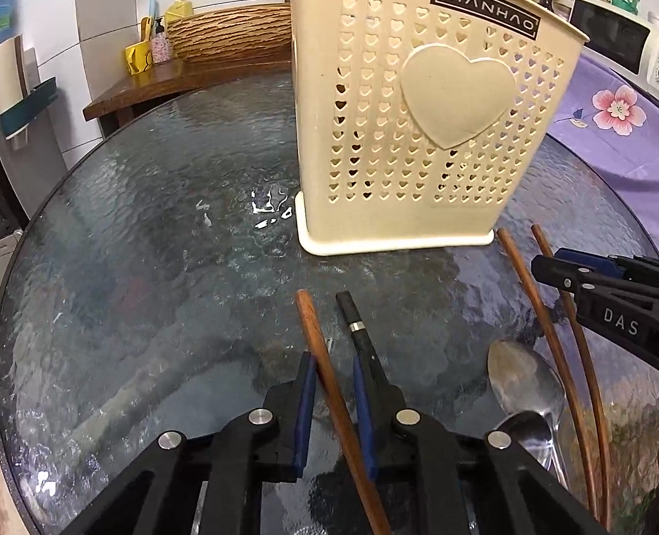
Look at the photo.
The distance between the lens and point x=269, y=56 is 0.567 m.
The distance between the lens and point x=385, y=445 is 0.066 m.
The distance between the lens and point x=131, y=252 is 0.173 m.
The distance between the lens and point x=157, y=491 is 0.045 m.
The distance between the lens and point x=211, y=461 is 0.063 m.
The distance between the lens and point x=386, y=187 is 0.145 m.
